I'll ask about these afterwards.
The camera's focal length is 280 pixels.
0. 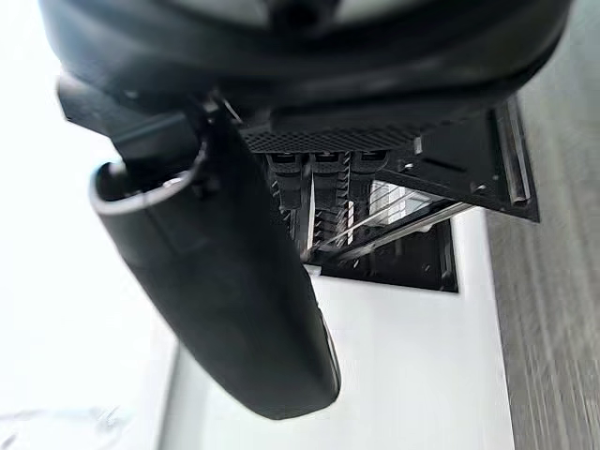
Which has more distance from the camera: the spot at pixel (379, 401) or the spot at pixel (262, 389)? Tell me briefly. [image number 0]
Probably the spot at pixel (379, 401).

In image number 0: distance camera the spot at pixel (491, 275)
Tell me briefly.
0.620 m from the camera.

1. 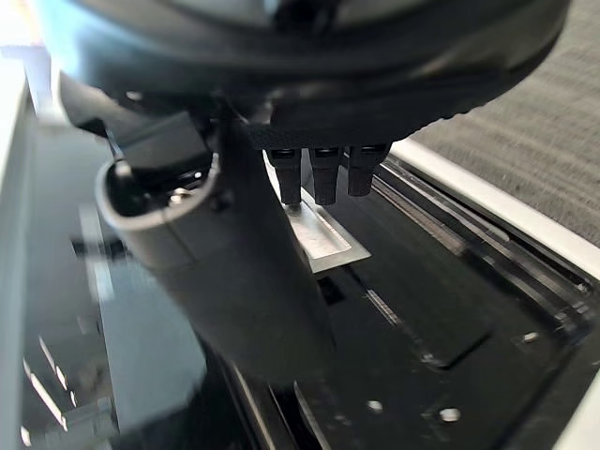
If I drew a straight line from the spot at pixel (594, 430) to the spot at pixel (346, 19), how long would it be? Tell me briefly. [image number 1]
They're about 0.301 m apart.

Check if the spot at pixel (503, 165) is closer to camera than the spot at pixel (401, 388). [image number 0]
yep

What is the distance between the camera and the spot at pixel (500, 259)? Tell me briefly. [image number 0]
Close to 0.653 m.

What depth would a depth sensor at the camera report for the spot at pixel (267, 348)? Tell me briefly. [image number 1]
The camera is 0.073 m from the spot at pixel (267, 348).

